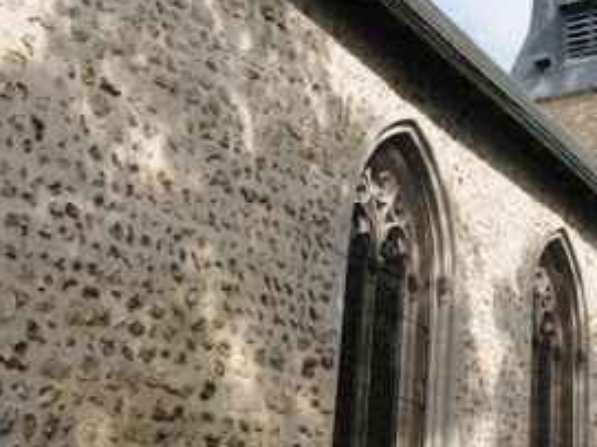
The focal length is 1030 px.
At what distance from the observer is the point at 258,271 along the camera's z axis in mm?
6678

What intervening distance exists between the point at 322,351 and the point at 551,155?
4.58 m

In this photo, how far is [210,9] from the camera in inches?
259

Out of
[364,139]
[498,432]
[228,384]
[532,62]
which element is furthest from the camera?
[532,62]

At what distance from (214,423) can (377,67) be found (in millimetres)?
3430

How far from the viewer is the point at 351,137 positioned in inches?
308

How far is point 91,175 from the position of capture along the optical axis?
558 centimetres

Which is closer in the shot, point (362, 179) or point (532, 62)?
point (362, 179)

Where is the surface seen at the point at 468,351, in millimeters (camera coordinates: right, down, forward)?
(1510, 1140, 9167)

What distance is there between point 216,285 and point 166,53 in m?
1.40

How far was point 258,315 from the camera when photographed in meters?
6.63

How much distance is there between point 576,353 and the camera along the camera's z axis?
11643 millimetres

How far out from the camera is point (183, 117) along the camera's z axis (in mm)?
6229

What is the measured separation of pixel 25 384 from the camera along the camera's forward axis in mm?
5082

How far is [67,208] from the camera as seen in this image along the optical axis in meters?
5.43

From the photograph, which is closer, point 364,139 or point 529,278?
point 364,139

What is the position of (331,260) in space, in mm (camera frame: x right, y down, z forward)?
(242, 264, 7421)

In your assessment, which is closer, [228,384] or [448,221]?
[228,384]

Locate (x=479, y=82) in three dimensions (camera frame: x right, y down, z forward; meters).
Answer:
(1.60, -1.25, 9.00)

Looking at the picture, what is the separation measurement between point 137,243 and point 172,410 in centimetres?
93

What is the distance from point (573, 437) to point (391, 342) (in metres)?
4.08

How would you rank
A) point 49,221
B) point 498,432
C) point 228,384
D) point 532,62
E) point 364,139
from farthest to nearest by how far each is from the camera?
point 532,62, point 498,432, point 364,139, point 228,384, point 49,221

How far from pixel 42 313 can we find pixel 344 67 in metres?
3.46
